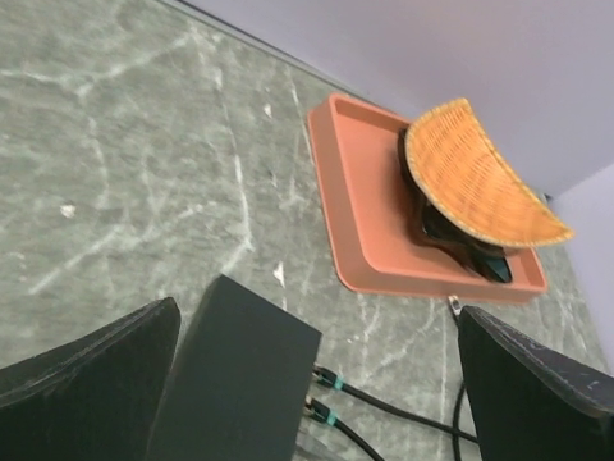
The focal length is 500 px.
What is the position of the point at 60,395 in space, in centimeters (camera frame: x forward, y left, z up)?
(8.9, 4.4, -2.9)

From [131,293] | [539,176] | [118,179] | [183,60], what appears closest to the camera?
[131,293]

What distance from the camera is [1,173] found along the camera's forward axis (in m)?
0.352

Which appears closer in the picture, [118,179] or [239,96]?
[118,179]

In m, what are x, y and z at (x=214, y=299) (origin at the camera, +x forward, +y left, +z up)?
(0.370, 0.068, -0.050)

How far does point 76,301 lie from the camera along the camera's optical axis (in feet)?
1.109

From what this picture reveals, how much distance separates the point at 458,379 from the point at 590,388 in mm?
475

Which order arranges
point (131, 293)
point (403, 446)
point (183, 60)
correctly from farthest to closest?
1. point (183, 60)
2. point (403, 446)
3. point (131, 293)

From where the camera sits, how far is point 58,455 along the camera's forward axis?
88mm

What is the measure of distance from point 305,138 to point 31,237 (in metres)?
0.307

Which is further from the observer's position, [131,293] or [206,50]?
[206,50]

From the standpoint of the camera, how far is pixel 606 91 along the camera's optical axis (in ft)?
2.292

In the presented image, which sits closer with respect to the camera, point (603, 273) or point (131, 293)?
point (131, 293)

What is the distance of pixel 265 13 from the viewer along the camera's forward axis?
1.887 ft

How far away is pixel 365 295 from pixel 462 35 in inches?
13.57

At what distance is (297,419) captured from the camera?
359 millimetres

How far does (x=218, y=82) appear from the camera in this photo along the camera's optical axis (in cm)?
52.5

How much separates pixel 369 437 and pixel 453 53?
47.2 centimetres

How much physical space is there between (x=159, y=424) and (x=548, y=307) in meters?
0.604

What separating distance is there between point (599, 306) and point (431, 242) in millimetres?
458

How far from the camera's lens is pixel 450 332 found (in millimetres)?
553

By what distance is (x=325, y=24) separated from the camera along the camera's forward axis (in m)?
0.590

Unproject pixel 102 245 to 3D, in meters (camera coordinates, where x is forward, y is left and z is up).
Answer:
(0.369, 0.147, -0.011)
